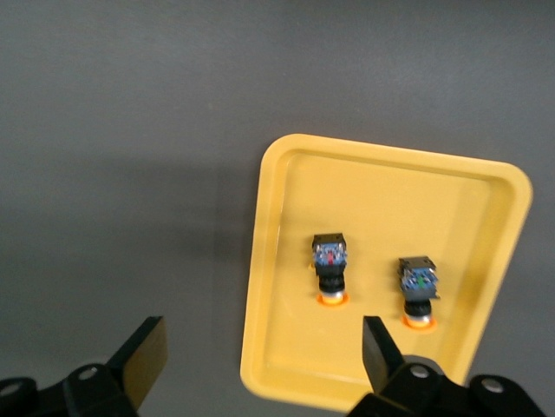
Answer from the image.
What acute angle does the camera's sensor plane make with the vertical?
71 deg
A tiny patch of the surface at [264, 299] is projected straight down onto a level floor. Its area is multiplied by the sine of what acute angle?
29 deg
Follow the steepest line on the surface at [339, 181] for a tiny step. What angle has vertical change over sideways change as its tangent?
1 deg
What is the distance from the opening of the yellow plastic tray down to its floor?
0.029 metres
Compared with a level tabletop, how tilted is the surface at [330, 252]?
15 deg
